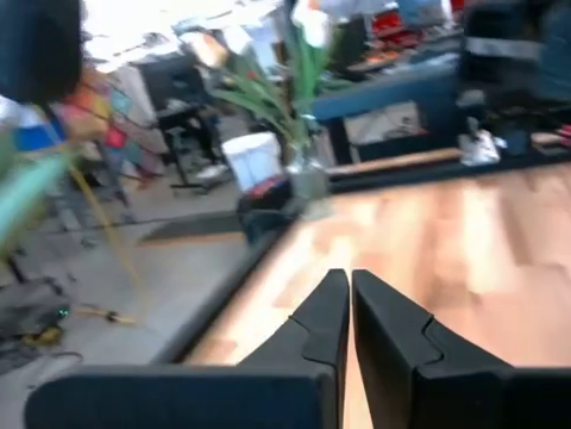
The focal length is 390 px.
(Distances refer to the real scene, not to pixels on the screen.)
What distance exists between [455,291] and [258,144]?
2858 millimetres

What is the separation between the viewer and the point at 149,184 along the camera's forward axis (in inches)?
227.31

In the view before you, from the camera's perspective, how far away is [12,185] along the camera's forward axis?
0.490ft

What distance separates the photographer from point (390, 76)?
993 mm

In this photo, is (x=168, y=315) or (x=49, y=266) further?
(x=49, y=266)

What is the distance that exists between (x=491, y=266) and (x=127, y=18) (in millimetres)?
5856

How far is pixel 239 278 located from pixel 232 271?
1.8 centimetres

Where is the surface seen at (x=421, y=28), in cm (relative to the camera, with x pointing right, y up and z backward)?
(35.2, 48.1, -96.9)

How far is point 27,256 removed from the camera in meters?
3.741

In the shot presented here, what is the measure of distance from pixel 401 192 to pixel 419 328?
60.5cm

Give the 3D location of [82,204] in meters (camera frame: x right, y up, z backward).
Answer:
(-2.053, 0.101, -4.067)

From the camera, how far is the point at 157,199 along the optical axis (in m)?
4.794

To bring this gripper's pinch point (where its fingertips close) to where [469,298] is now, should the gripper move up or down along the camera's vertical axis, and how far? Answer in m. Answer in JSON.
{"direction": "down", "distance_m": 0.060}

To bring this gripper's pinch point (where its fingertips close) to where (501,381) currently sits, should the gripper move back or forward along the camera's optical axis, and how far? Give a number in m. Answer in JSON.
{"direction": "back", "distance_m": 0.074}

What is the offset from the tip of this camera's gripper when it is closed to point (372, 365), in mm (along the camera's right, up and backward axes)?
(0, -12, 28)

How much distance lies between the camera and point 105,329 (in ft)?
7.426

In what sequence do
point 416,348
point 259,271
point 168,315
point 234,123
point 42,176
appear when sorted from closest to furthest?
1. point 416,348
2. point 42,176
3. point 259,271
4. point 168,315
5. point 234,123

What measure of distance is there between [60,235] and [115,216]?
1.894 ft

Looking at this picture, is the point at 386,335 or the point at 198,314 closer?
the point at 386,335

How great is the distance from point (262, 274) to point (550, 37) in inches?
15.85

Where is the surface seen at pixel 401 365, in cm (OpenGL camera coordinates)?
(1.9, -2.5, -6.2)

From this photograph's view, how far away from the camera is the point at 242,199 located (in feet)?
8.202

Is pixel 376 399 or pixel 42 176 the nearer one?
pixel 376 399

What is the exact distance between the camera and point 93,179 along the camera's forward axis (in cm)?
431.6

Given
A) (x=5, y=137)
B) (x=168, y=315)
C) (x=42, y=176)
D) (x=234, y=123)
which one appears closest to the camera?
(x=42, y=176)

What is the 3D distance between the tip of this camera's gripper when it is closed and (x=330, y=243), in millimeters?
443

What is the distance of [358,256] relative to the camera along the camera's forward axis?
49.1cm
